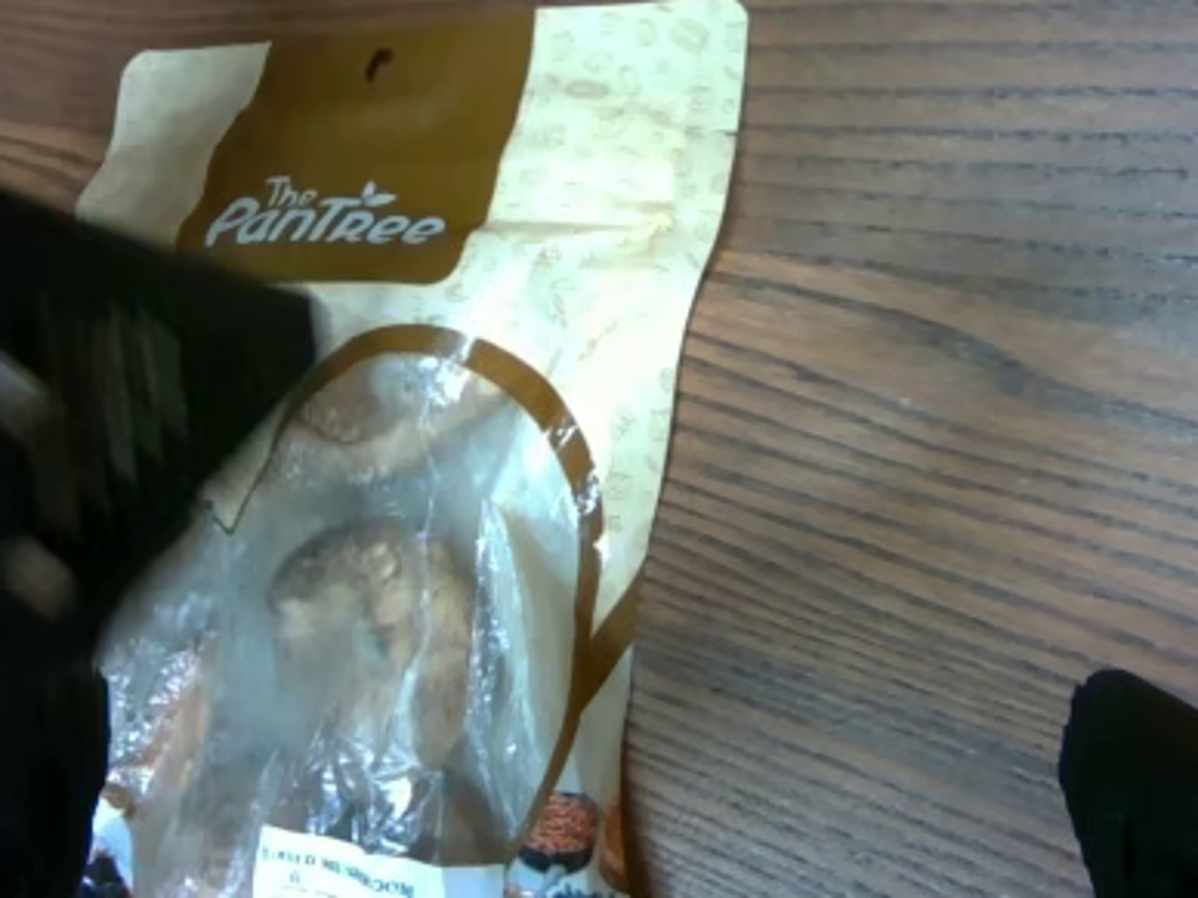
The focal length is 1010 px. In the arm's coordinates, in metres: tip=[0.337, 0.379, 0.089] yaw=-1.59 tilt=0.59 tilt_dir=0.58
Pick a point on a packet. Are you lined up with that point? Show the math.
Packet: pixel (464, 171)
Going straight down, the gripper lands at: (775, 565)
Gap right in the image ≈ -0.058 m
Gap up in the image ≈ 0.074 m
Image right, in the arm's axes = (cos(yaw), sin(yaw)) = (cos(-1.59), sin(-1.59)) = (-0.019, -1.000)
Image up, in the arm's axes = (-sin(yaw), cos(yaw)) = (1.000, -0.019)
Move = gap right × image right + gap up × image up = -0.058 × (-0.019, -1.000) + 0.074 × (1.000, -0.019) = (0.075, 0.057) m
Target = tip + move = (0.337, 0.379) + (0.075, 0.057) = (0.412, 0.436) m
Length of the move = √(0.075² + 0.057²) = 0.094 m
Lined up (within 0.02 m)? 0.094 ≥ 0.02, so no
